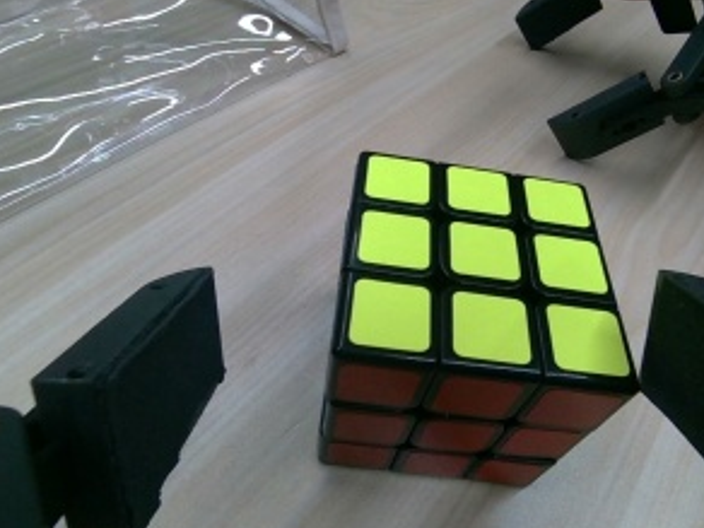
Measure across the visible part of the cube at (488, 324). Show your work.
Actual size ≈ 5.0 cm
Edge pixels: (337, 306), (625, 342)
Size in the image = √((625 - 337)² + (342 - 306)²) = 290 px
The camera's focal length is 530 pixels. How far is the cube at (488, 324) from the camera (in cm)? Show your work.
Distance from the camera = focal length × actual size / size in the image = 530 × 5.0 / 290 = 9.1 cm
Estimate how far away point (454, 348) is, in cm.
8.4
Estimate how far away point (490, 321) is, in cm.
8.8
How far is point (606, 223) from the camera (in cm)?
20.8
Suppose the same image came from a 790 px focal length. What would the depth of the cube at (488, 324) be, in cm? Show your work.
Distance from the camera = focal length × actual size / size in the image = 790 × 5.0 / 290 = 13.6 cm
